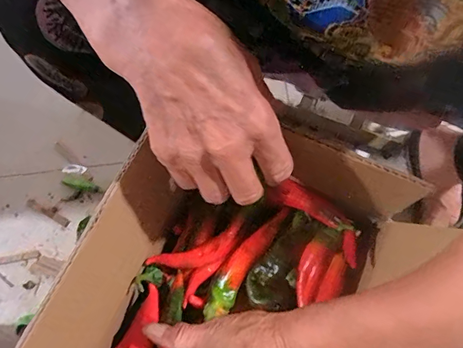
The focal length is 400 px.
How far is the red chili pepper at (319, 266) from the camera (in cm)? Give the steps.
Edge pixels: (335, 229), (297, 306)
Physical span ≈ 7.4 cm
Apparent span = √((335 - 297)² + (306 - 229)²) = 86 px
Distance from the camera = focal length · physical span / apparent span = 400 · 7.4 / 86 = 34.4 cm
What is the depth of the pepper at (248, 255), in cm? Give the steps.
Edge pixels: (282, 207), (215, 318)
Physical span ≈ 11.2 cm
Apparent span = √((282 - 215)² + (318 - 207)²) = 130 px
Distance from the camera = focal length · physical span / apparent span = 400 · 11.2 / 130 = 34.5 cm
